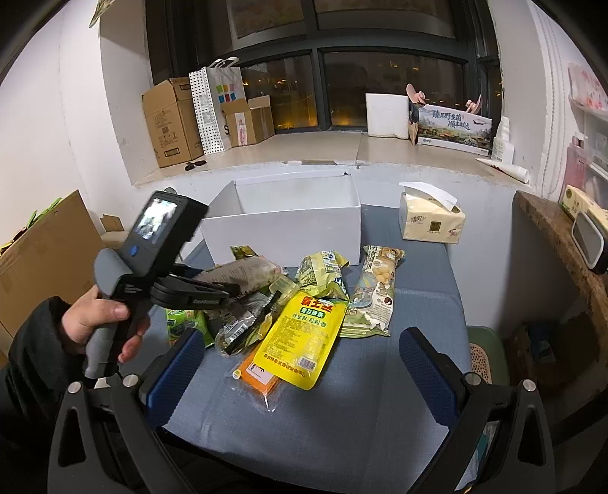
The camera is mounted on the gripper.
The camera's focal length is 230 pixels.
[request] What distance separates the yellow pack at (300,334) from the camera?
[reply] 0.277 meters
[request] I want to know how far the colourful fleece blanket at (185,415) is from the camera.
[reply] I can't tell, because I don't see any colourful fleece blanket.
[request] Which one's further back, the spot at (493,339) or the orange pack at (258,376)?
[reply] The spot at (493,339)
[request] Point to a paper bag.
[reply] (217,106)
